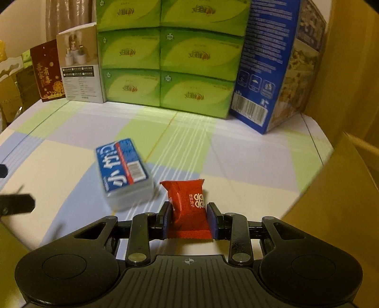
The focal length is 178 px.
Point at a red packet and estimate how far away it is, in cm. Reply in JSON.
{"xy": [187, 208], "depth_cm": 13.1}
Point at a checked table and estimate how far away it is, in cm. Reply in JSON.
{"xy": [248, 152], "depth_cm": 26.0}
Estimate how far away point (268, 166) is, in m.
0.24
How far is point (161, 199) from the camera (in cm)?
19.1
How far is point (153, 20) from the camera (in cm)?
20.8
